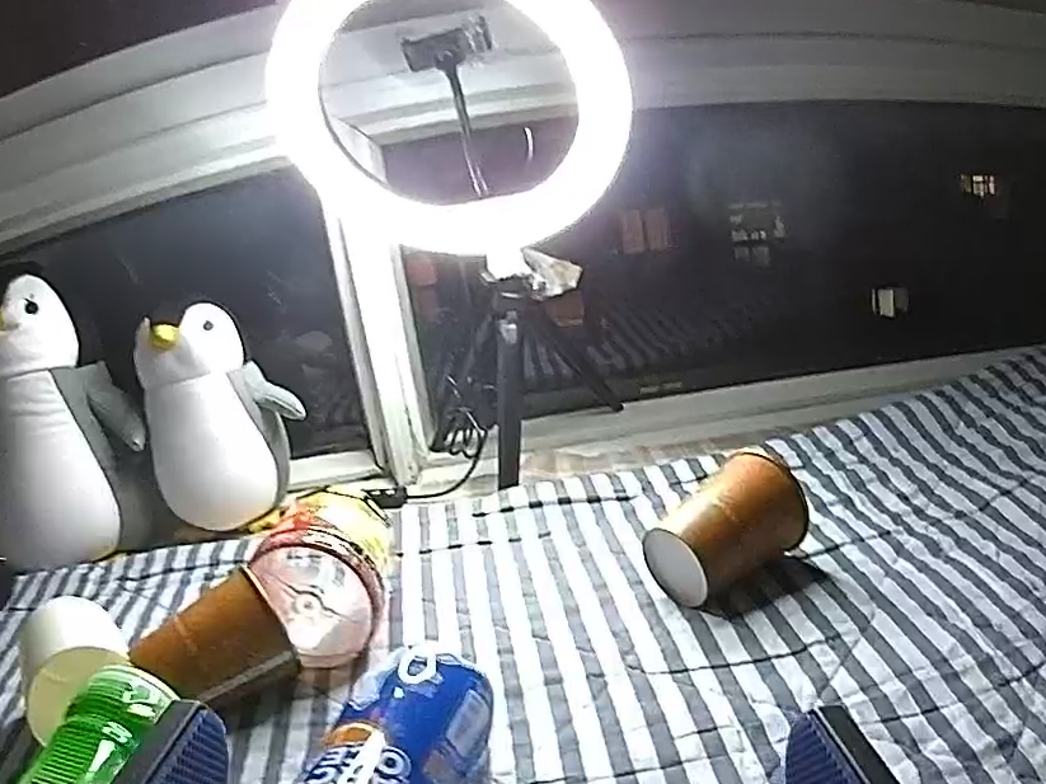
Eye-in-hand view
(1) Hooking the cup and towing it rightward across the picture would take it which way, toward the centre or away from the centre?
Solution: away from the centre
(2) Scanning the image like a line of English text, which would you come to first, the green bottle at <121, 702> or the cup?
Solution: the green bottle
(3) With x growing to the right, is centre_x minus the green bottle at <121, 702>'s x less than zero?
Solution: no
